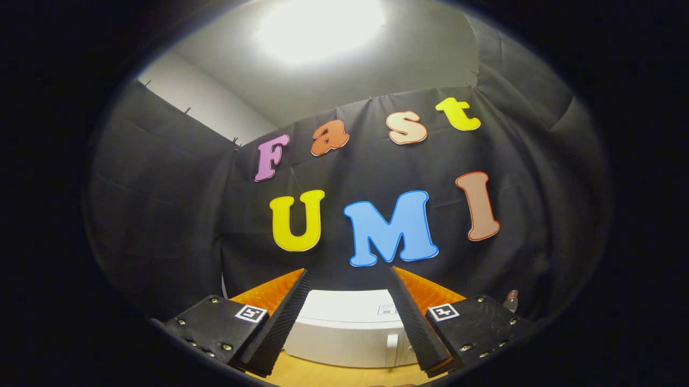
depth reading for the microwave at pixel <350, 328>	28cm.
the spot at <470, 137> distance to camera	61cm.
shallower of the spot at <461, 98> and the spot at <215, 154>	The spot at <461, 98>.
